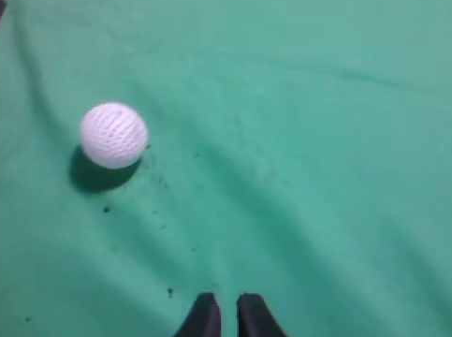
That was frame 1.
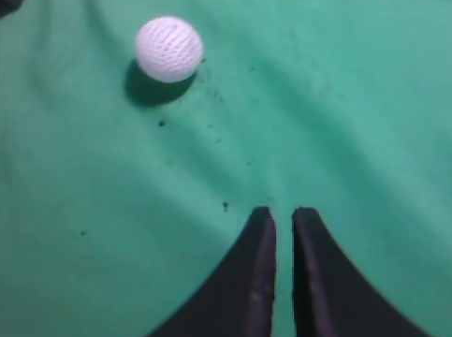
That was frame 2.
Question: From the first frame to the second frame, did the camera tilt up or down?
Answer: Down.

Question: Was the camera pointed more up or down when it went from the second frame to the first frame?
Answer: Up.

